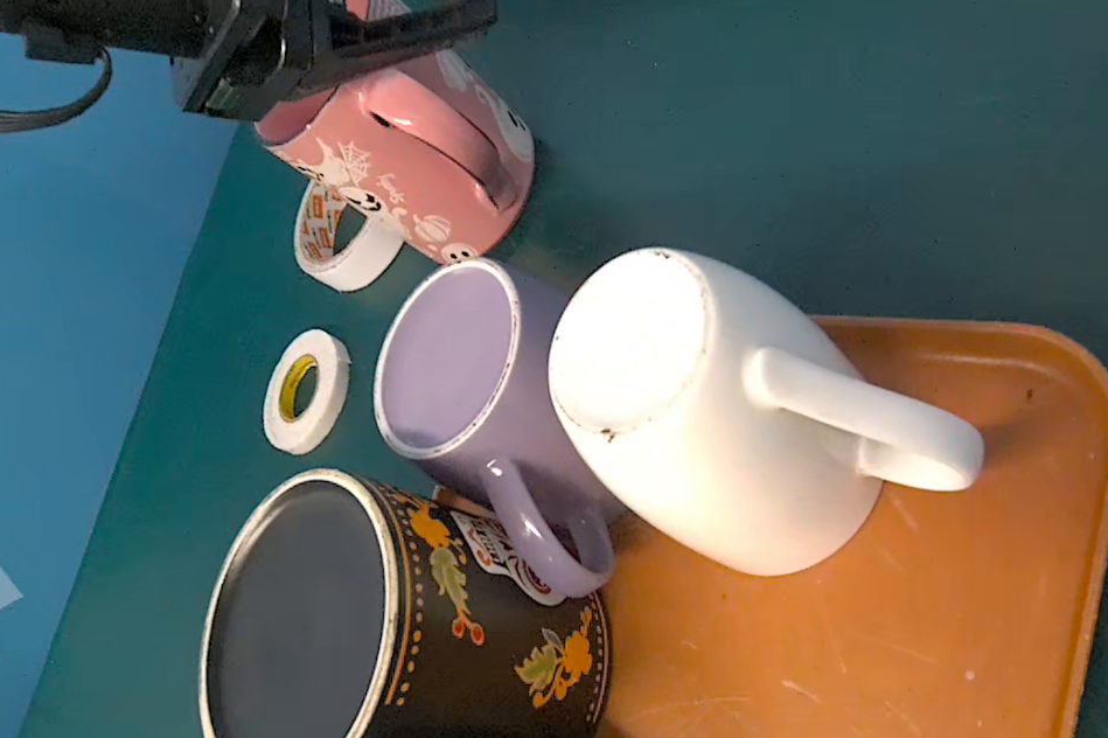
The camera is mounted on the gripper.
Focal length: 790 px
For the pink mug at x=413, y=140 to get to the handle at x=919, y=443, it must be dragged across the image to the right.
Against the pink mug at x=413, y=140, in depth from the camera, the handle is closer.
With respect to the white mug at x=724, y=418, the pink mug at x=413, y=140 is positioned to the left in the frame.
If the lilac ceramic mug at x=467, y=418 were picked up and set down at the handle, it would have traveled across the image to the right.
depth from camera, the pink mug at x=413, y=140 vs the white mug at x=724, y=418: farther
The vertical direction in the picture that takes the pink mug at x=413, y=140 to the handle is down.
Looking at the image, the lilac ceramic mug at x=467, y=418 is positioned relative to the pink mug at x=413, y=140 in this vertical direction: down.
